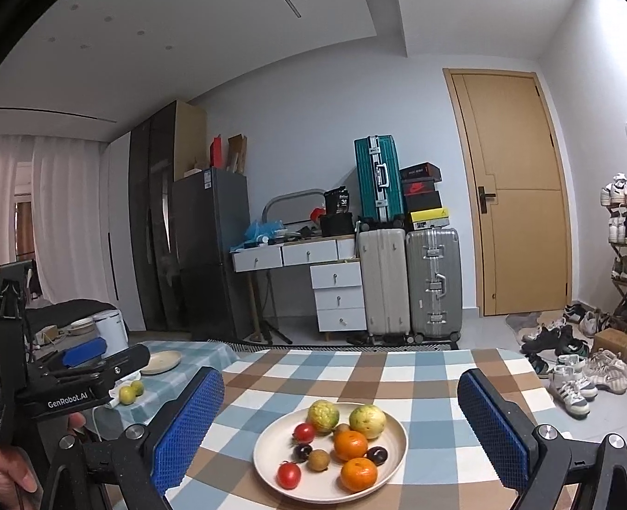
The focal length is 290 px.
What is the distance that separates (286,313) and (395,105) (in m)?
2.098

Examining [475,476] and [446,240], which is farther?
[446,240]

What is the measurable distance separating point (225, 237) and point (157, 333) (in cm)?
135.8

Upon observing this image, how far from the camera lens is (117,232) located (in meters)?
2.782

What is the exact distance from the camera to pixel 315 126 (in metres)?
2.404

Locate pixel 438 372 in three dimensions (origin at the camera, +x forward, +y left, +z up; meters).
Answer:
(0.489, -0.247, -0.228)

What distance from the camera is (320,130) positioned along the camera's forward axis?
2390 millimetres

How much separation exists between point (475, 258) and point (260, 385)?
208.6 centimetres

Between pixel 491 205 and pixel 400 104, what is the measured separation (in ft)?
3.773

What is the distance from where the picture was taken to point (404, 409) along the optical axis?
15.30 inches

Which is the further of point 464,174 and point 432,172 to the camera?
point 464,174

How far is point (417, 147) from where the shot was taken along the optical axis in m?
2.134

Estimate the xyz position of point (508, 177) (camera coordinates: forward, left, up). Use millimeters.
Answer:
(1895, -1578, 702)

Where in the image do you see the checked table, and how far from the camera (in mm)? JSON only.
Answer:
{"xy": [424, 380], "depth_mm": 465}

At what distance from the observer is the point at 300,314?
249.2 cm

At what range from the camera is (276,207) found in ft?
8.245

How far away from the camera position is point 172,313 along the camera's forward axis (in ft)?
8.401

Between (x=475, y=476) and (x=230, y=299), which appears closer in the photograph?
(x=475, y=476)
